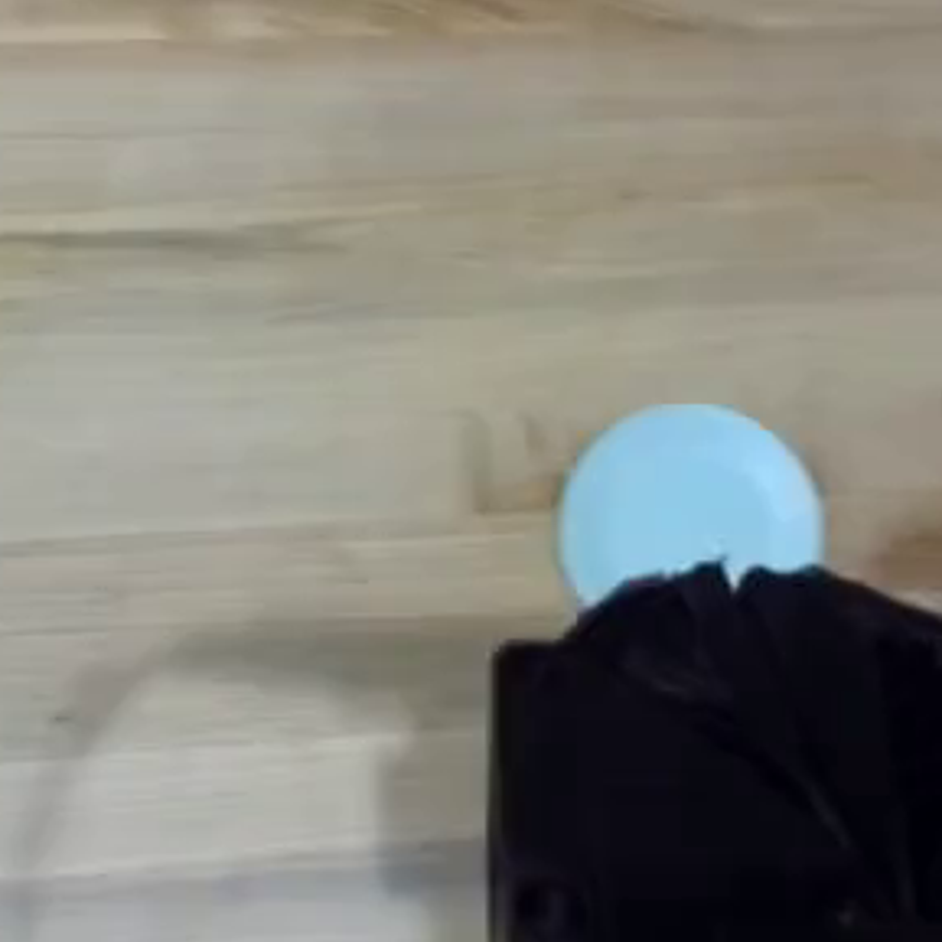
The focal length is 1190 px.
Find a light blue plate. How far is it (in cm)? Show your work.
Pixel: (692, 503)
Endpoints: (557, 518), (811, 472)
Size in pixels = sqrt((811 - 557)**2 + (518 - 472)**2) = 258 px
Actual size ~ 11.5 cm
Distance from the camera = focal length * actual size / size in pixels = 1190 * 11.5 / 258 = 53.0 cm
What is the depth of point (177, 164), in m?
0.538
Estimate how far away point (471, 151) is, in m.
0.549
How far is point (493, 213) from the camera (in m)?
0.545
